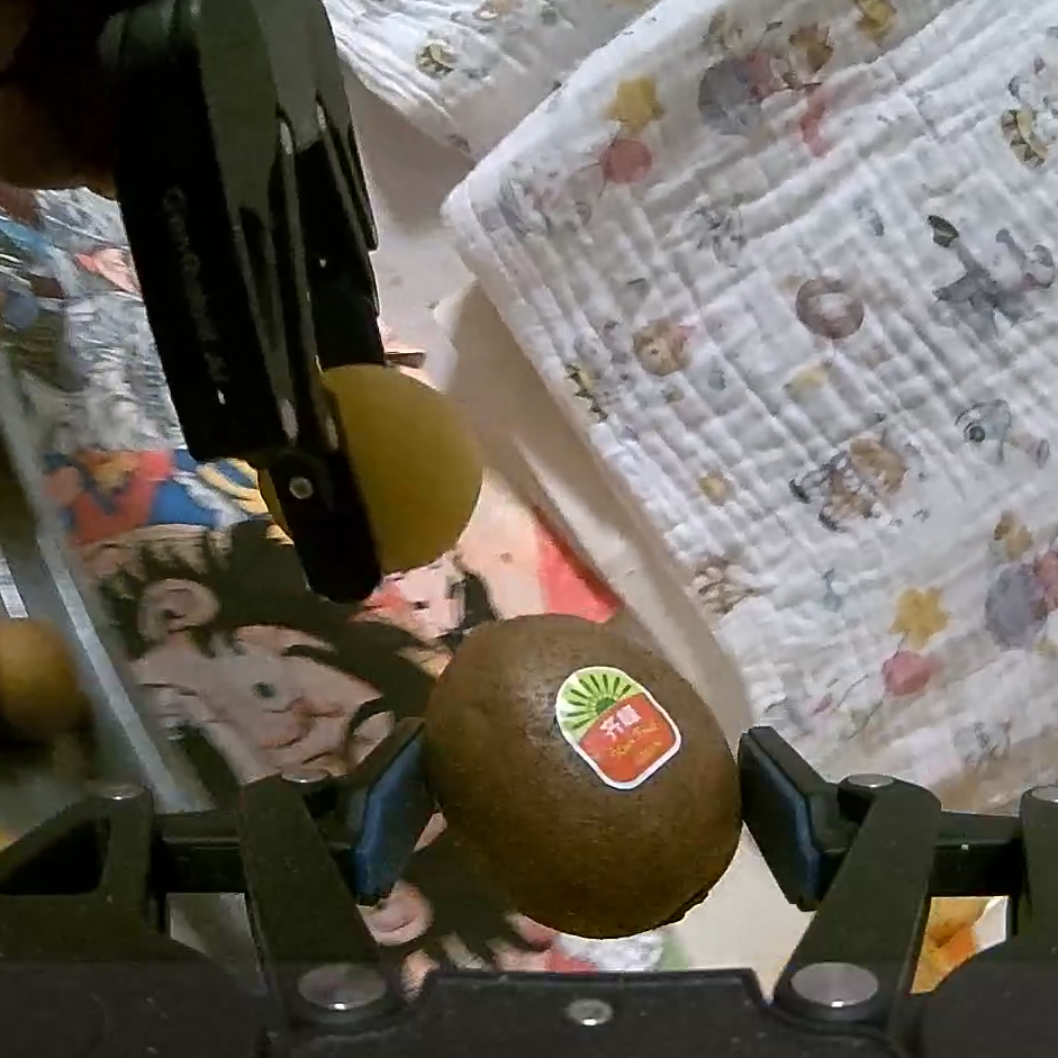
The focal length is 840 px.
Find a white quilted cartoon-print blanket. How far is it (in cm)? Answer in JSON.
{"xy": [975, 217], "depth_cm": 38.8}
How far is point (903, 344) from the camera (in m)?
0.41
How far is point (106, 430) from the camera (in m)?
0.26
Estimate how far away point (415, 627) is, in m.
0.35
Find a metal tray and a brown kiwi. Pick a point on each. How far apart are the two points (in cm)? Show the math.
Metal tray: pixel (52, 577), depth: about 19.5 cm
Brown kiwi: pixel (581, 779), depth: about 12.0 cm
Offset in the image plane: about 14.8 cm
Depth offset = 19.5 - 12.0 = 7.5 cm
Straight-line distance = sqrt(offset in the image plane^2 + depth offset^2) = sqrt(14.8^2 + 7.5^2) = 16.6 cm
